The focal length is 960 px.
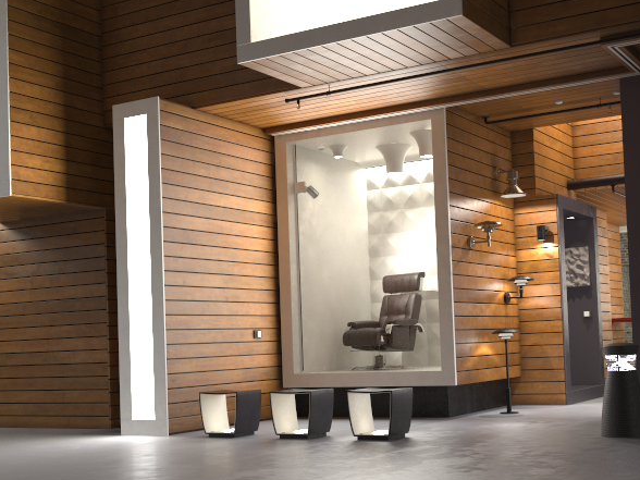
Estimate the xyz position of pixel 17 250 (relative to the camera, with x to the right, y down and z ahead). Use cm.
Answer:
(-323, 13, 1064)

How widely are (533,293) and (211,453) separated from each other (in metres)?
4.76

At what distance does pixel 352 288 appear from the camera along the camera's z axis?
11237 mm

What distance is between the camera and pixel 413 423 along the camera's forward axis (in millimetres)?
8774

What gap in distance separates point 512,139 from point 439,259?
88.5 inches

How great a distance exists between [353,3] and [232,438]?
4.24 meters

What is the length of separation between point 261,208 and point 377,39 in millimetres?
3204

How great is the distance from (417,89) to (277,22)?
148 cm

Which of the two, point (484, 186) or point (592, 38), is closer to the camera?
point (592, 38)

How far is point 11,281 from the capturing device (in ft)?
35.0

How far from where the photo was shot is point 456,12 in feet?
22.7

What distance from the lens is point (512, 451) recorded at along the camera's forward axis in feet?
20.8

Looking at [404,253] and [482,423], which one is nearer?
[482,423]

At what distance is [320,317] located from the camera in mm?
10630

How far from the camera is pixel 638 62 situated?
793cm

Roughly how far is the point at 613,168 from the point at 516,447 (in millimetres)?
5944

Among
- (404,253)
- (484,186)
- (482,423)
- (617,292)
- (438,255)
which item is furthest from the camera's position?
(617,292)

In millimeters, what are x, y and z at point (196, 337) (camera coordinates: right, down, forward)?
(-1158, 925, 9147)

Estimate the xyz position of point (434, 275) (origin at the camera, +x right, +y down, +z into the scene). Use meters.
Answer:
(1.34, 0.42, 11.15)

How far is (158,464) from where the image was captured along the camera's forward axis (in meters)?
6.56

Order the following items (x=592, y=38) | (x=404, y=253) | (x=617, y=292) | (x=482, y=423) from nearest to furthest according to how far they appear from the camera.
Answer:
(x=592, y=38), (x=482, y=423), (x=404, y=253), (x=617, y=292)

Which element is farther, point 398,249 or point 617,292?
point 617,292

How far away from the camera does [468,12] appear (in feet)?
23.0
